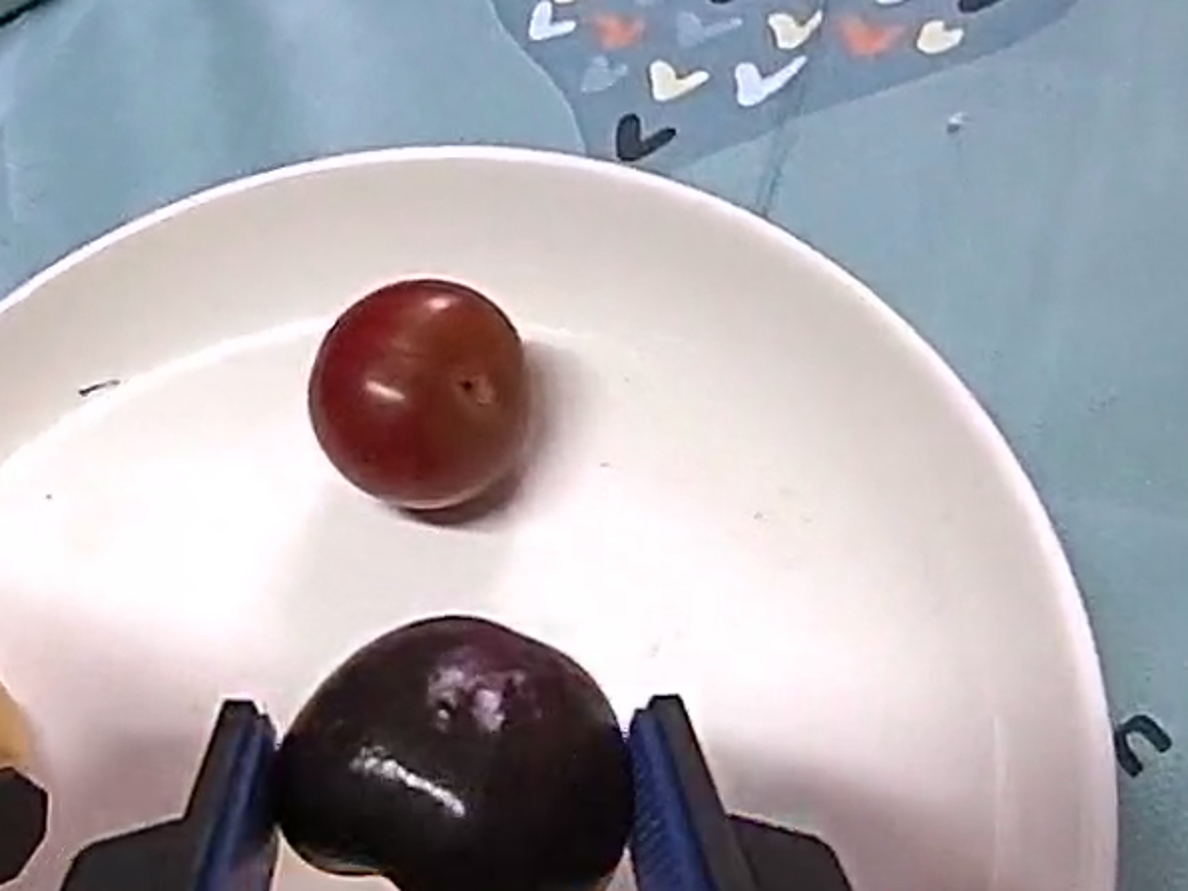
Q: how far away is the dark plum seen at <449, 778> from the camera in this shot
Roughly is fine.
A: 11 cm.
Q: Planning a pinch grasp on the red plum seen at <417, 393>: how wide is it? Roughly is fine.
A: 4 cm.
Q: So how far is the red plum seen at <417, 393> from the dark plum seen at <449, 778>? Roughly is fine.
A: 10 cm.
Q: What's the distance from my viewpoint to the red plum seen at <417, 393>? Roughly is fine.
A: 20 cm.
